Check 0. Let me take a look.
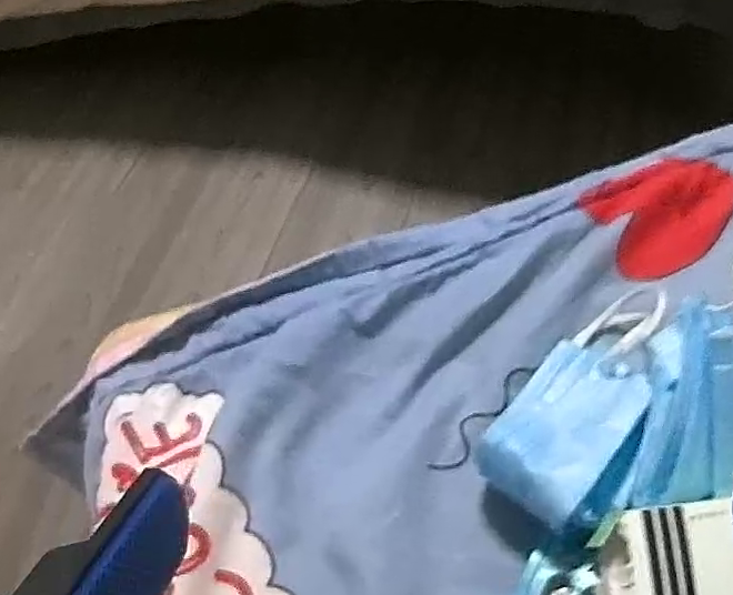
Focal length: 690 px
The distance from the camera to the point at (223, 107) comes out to 81.6 cm.
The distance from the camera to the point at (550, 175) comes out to 66.6 cm.
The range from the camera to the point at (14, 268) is 73.1 cm.
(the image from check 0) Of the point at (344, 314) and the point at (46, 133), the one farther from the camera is the point at (46, 133).
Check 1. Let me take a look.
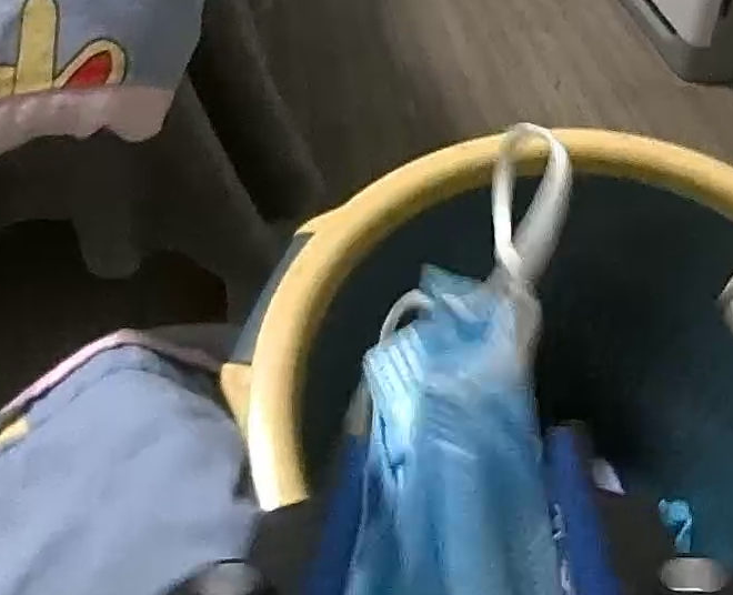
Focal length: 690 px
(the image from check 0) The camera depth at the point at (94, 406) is 31.6 cm.
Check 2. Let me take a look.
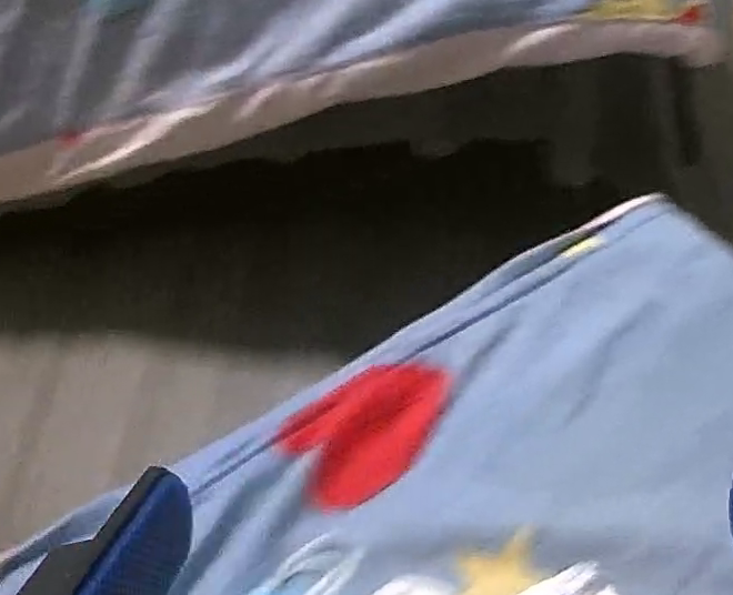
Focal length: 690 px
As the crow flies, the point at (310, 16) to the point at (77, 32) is 24.0 cm.
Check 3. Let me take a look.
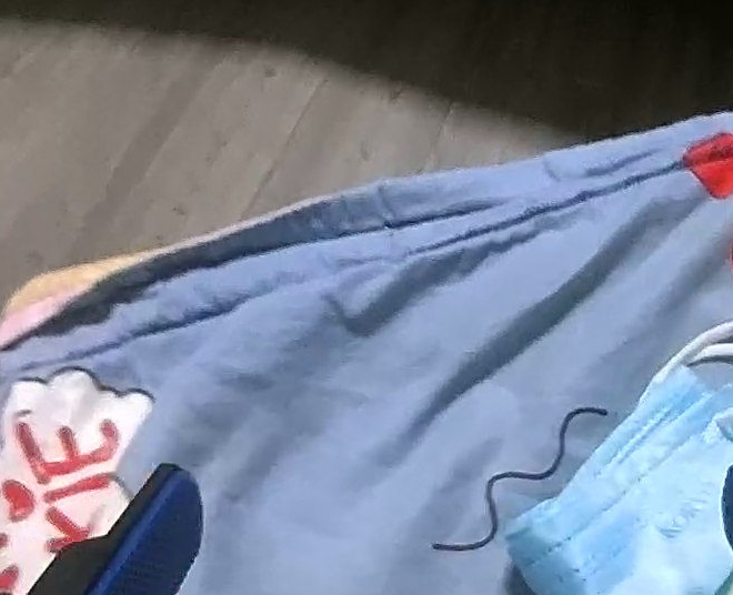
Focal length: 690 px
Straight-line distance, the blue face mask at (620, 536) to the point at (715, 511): 2.6 cm.
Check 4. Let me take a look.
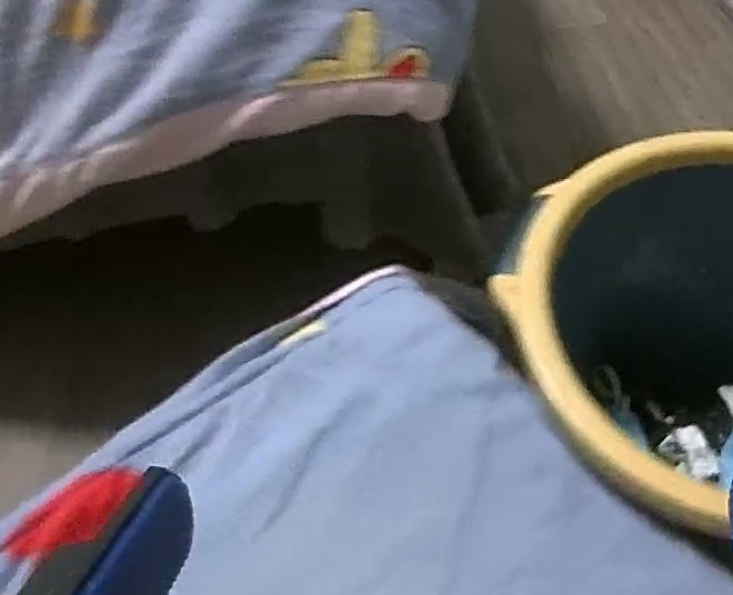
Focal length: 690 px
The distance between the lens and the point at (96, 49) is 44.5 cm.
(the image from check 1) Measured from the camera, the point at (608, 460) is 44.0 cm away.
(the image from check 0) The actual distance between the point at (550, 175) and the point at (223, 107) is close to 41.1 cm.
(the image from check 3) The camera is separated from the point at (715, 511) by 14.1 cm.
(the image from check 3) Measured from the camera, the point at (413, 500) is 18.3 cm away.
